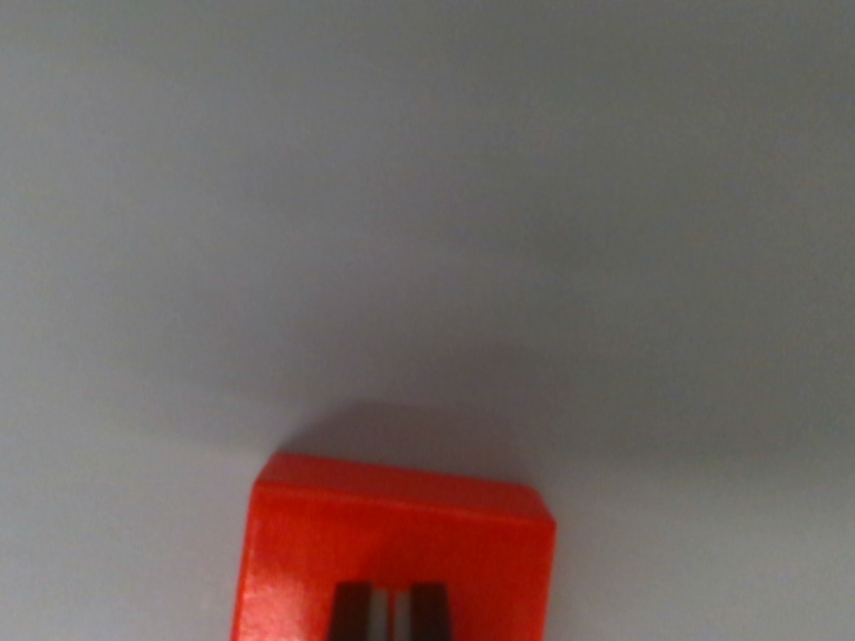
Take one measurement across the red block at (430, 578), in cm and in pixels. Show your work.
Physical span ≈ 4.3 cm
Endpoints: (244, 555), (546, 593)
Span in the image = √((546 - 244)² + (593 - 555)²) = 304 px
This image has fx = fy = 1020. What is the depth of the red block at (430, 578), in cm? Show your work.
Depth = focal length · physical span / span in the image = 1020 · 4.3 / 304 = 14.4 cm
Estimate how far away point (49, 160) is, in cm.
16.2
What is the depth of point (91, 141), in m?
0.162
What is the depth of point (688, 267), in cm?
16.3
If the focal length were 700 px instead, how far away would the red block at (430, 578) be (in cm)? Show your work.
Depth = focal length · physical span / span in the image = 700 · 4.3 / 304 = 9.9 cm
